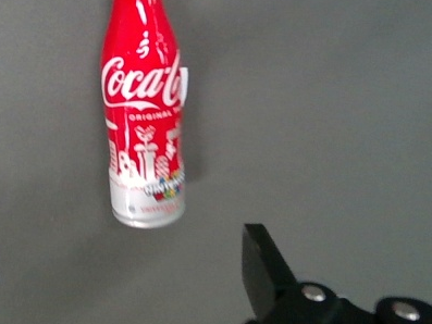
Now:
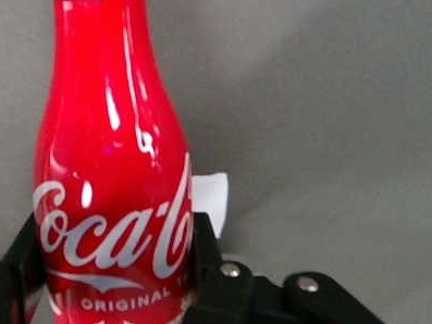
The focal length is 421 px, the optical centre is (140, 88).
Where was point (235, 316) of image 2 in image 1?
on the gripper
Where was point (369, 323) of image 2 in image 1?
on the gripper
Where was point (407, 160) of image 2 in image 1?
[289, 62]
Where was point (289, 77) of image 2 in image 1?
[223, 13]
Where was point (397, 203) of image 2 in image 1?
[284, 87]
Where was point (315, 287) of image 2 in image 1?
on the gripper
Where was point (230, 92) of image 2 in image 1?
[190, 21]
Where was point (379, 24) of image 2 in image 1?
out of view
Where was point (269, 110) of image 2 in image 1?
[212, 31]
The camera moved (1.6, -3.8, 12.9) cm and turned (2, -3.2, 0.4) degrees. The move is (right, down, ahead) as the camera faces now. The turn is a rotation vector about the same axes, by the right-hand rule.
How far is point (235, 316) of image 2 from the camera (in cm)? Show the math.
Same point in image 1: it moves with the camera, so can't triangulate
Depth by eye ≈ 8.1 cm
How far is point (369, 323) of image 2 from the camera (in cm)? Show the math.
Same point in image 1: it moves with the camera, so can't triangulate
Depth by eye ≈ 8.5 cm
